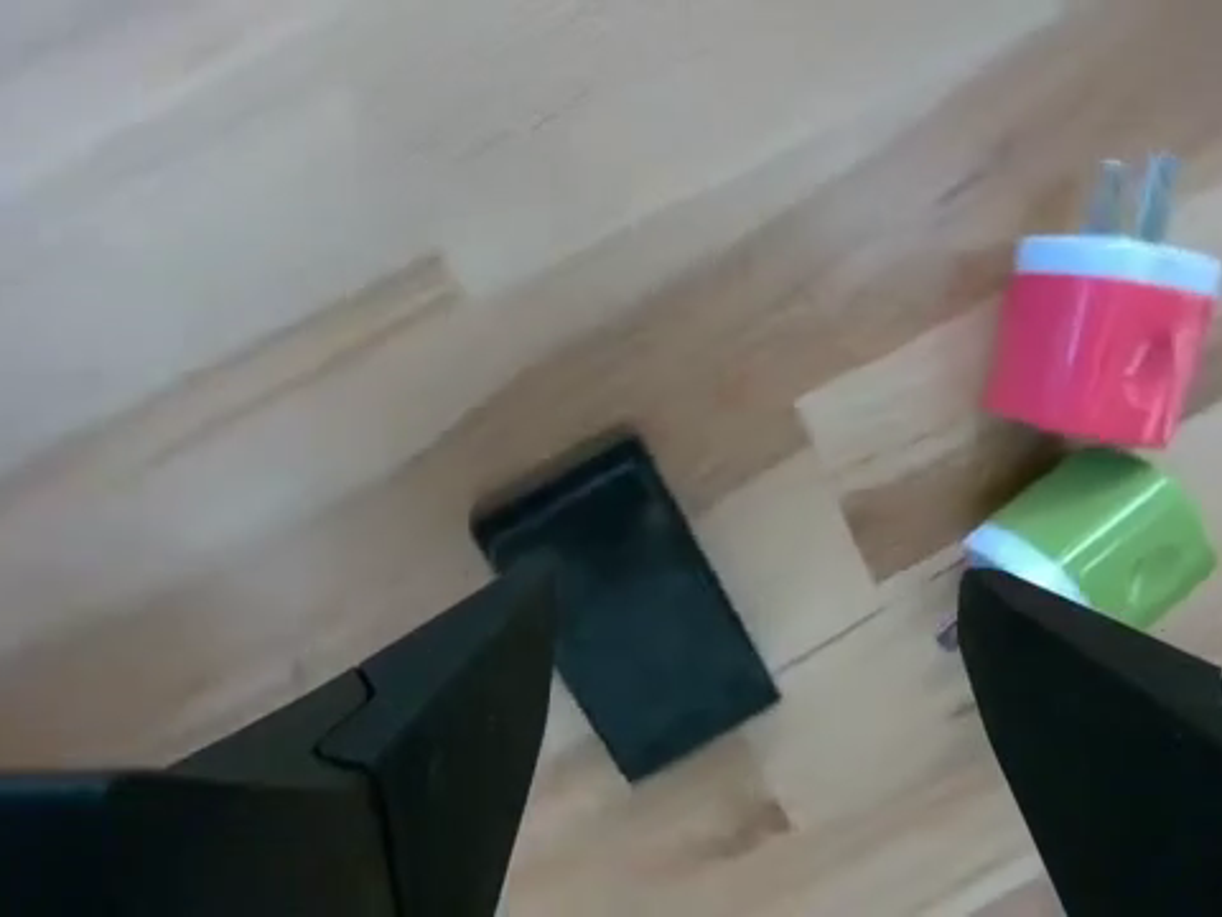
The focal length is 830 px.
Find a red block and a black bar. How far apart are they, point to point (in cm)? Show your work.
Red block: pixel (1101, 337), depth ≈ 15.1 cm
Black bar: pixel (632, 625), depth ≈ 16.3 cm
Offset in the image plane ≈ 10.3 cm
Depth offset = 16.3 − 15.1 = 1.2 cm
Straight-line distance = √(offset in the image plane² + depth offset²) = √(10.3² + 1.2²) = 10.4 cm
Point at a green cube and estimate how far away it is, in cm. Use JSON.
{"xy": [1101, 538], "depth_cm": 15.8}
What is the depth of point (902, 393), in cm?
17.8
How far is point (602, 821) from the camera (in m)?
0.187
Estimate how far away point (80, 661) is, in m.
0.162
